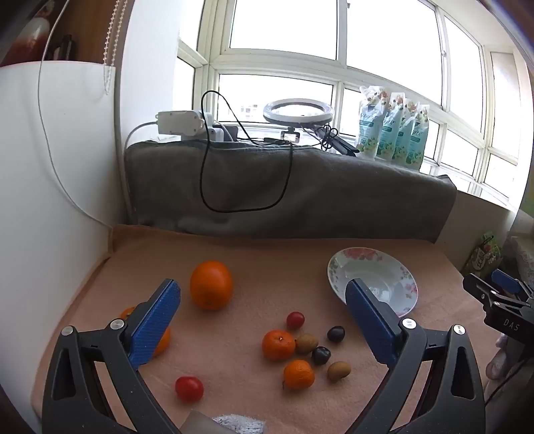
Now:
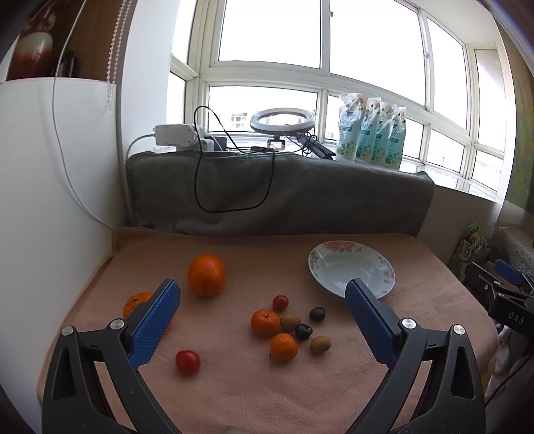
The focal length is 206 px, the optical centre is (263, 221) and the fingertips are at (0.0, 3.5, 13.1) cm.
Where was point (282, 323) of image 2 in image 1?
[298, 346]
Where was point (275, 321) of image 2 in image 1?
[290, 344]
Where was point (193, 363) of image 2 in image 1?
[195, 391]
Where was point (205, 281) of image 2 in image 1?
[209, 293]
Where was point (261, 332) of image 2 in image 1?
[274, 357]
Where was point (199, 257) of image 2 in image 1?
[203, 264]
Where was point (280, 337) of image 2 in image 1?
[295, 362]
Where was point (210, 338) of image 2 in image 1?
[214, 360]
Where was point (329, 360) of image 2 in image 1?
[347, 387]
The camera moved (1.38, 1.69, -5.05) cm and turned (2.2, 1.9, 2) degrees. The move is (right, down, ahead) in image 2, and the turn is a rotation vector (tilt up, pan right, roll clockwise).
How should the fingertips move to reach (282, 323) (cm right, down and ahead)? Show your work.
In image 1: (298, 346)
Lens distortion: too large to triangulate
Depth ≈ 26.4 cm
Right of the camera ≈ 2.7 cm
Down from the camera ≈ 14.4 cm
From the fingertips = (right, down, depth) - fingertips = (2.7, 14.4, 26.4) - (0.0, 3.5, 13.1) = (2.7, 10.9, 13.3) cm
Between the fingers? no
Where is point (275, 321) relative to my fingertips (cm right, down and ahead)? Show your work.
In image 1: (290, 344)
Lens distortion: too large to triangulate
Depth ≈ 25.4 cm
Right of the camera ≈ 1.6 cm
Down from the camera ≈ 13.4 cm
From the fingertips = (right, down, depth) - fingertips = (1.6, 13.4, 25.4) - (0.0, 3.5, 13.1) = (1.6, 9.9, 12.3) cm
Between the fingers? no
